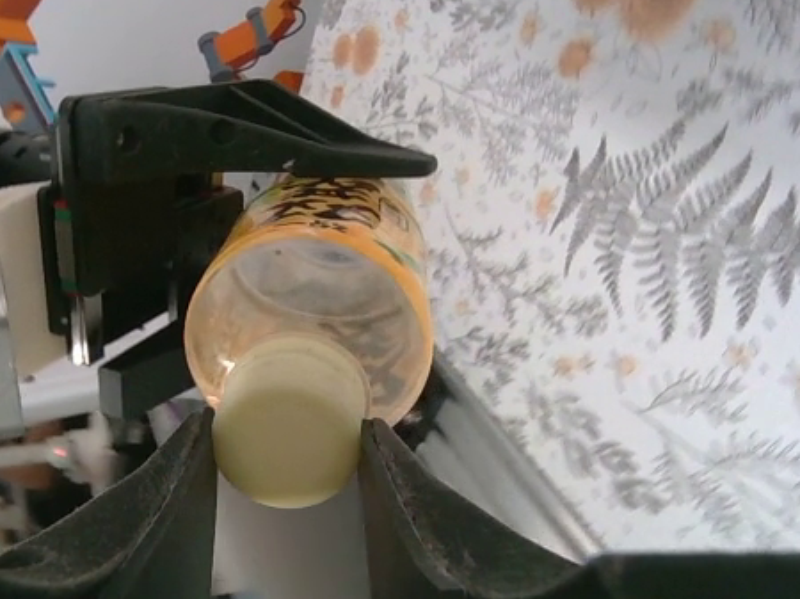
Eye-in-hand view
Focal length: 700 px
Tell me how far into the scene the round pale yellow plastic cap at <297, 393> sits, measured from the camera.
13.1 cm
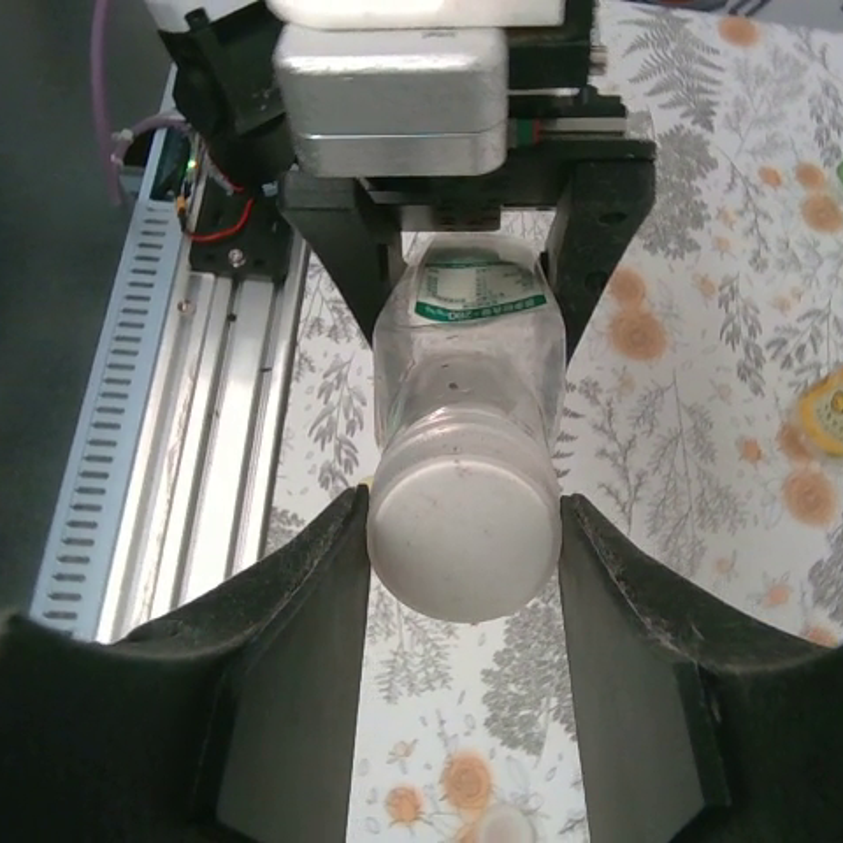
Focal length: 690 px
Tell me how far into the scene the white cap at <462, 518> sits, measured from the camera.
13.6 cm
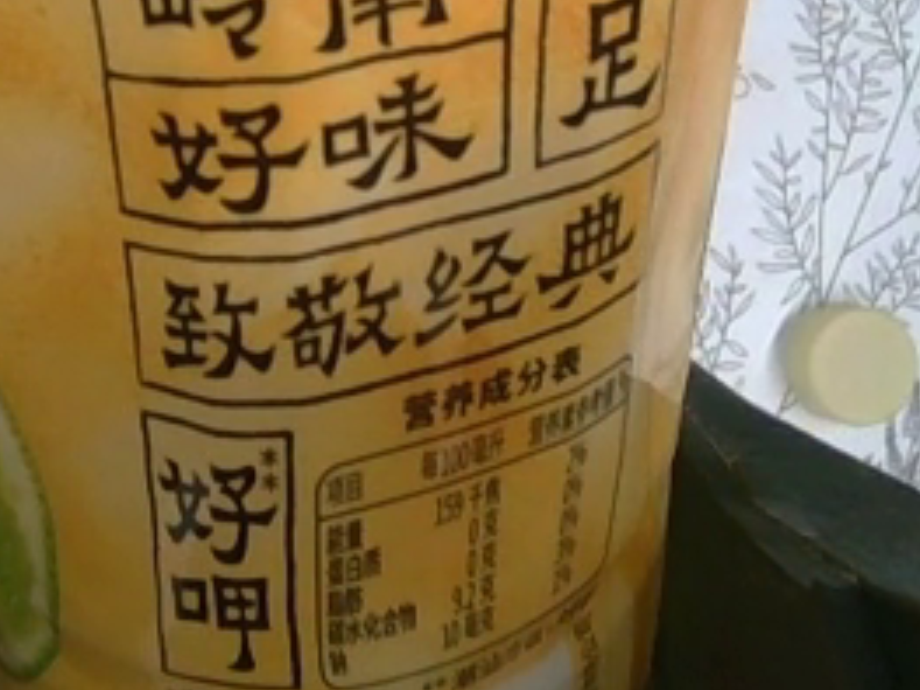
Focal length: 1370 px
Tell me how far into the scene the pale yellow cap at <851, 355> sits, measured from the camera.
34.7 cm
